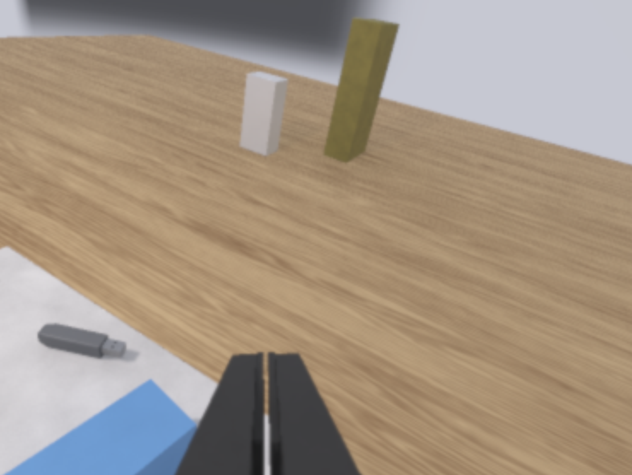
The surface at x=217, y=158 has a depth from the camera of 7 ft.
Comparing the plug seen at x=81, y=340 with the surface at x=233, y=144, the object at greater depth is the surface at x=233, y=144.
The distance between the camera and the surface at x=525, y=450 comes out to 3 ft.
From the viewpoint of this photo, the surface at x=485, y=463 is 3 ft away.
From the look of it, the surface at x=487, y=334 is 4 ft from the camera.
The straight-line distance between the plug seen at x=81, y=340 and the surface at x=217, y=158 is 7 ft.
